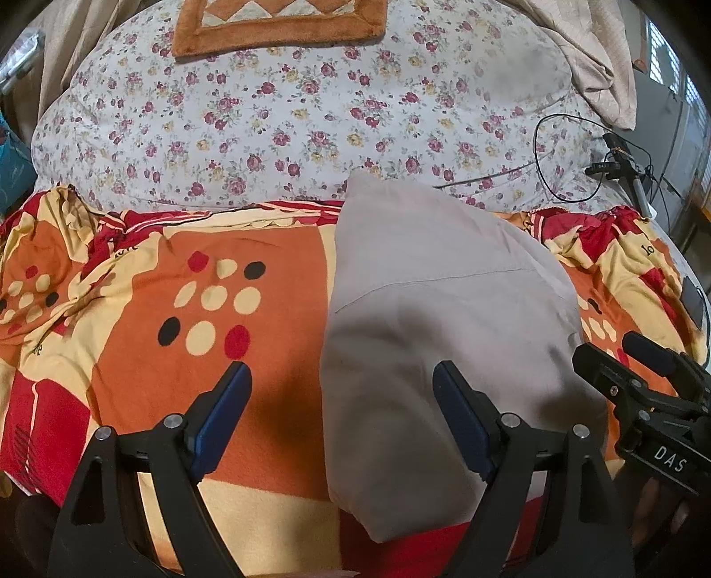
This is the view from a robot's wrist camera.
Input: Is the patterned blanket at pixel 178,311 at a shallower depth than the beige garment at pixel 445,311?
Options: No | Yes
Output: No
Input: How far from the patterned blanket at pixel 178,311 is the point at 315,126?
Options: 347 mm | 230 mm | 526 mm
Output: 347 mm
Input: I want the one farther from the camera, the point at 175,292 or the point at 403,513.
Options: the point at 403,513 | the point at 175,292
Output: the point at 175,292
